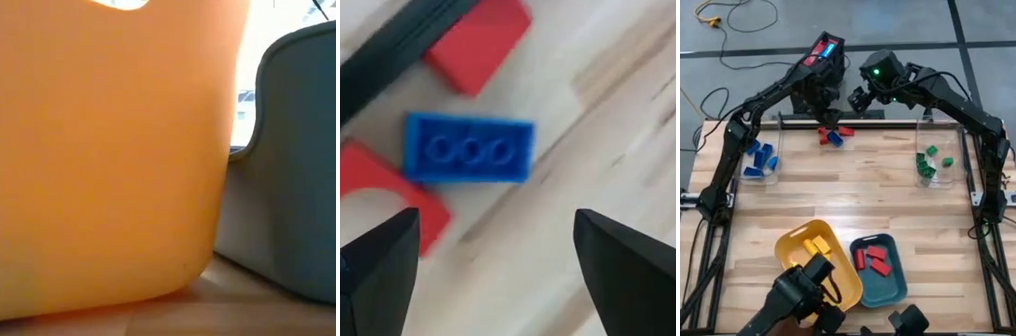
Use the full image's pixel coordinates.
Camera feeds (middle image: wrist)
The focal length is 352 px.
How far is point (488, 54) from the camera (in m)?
0.17
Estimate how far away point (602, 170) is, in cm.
23.9
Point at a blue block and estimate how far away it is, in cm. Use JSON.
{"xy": [469, 149], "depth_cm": 17.6}
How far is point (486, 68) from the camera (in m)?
0.17
